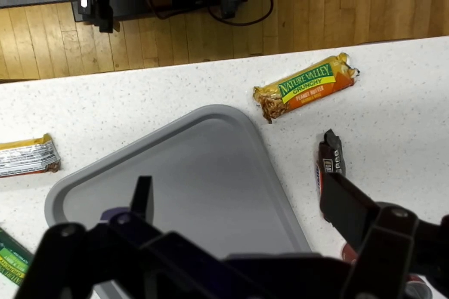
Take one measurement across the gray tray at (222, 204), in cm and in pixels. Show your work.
Actual span: about 30.3 cm
Opposite edges: (48, 194), (277, 177)
Span in the image = sqrt((277 - 48)^2 + (194 - 177)^2) = 230 px
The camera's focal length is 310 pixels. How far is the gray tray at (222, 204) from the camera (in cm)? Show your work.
Depth = focal length * actual span / span in the image = 310 * 30.3 / 230 = 40.8 cm
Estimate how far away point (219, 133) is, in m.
0.41
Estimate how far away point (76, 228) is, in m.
0.11
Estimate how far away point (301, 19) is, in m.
1.20
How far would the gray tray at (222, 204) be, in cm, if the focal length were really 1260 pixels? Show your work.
Depth = focal length * actual span / span in the image = 1260 * 30.3 / 230 = 166.0 cm
